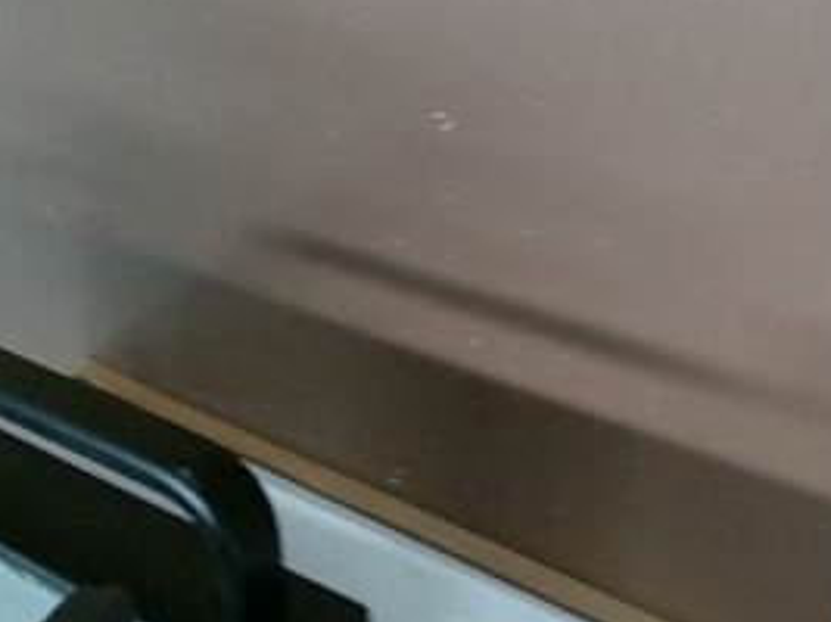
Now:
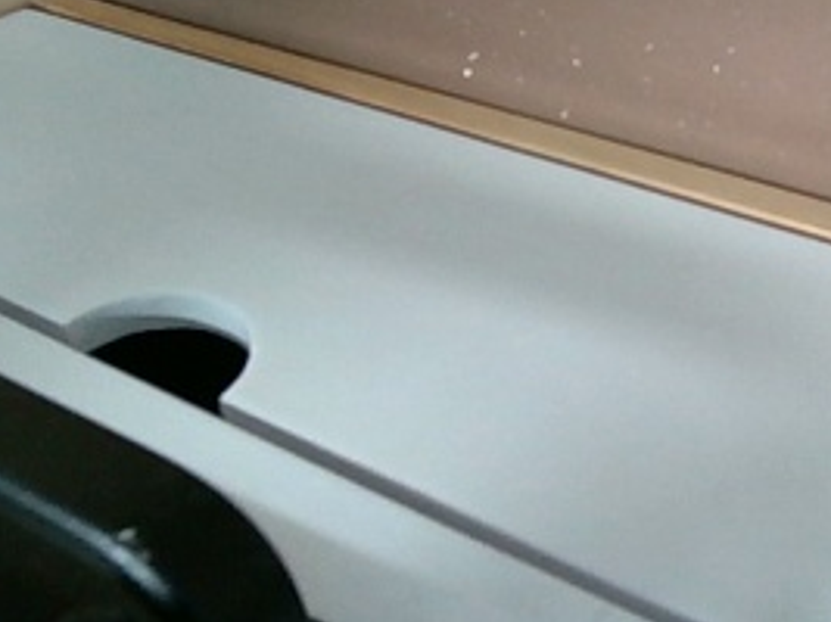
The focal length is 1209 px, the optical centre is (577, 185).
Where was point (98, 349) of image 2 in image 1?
out of view
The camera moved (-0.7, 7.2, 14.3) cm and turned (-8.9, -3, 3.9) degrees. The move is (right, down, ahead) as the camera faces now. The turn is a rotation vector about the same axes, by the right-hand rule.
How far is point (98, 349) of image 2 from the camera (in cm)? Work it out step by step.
Same point in image 1: out of view, so can't triangulate
Estimated depth ≈ 23.2 cm
